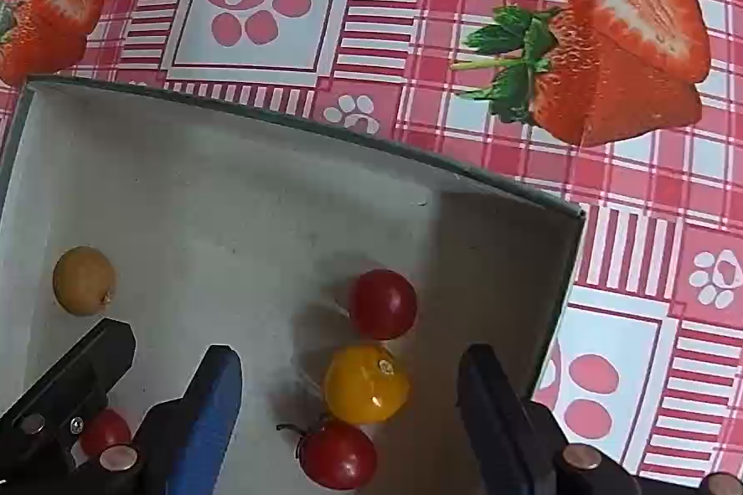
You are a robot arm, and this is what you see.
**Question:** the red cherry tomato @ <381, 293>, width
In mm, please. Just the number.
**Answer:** 20

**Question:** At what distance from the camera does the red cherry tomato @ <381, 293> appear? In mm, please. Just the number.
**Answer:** 147

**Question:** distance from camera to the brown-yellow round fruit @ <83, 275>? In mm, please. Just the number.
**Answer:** 174

